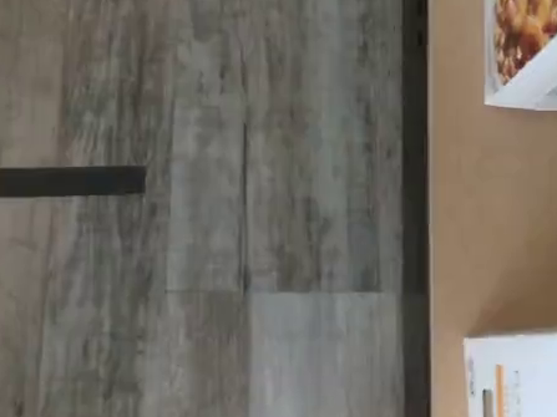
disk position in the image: No disk in view
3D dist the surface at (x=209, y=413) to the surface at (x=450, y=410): 14.9 cm
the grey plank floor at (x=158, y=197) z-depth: 48.6 cm
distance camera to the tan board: 41.7 cm
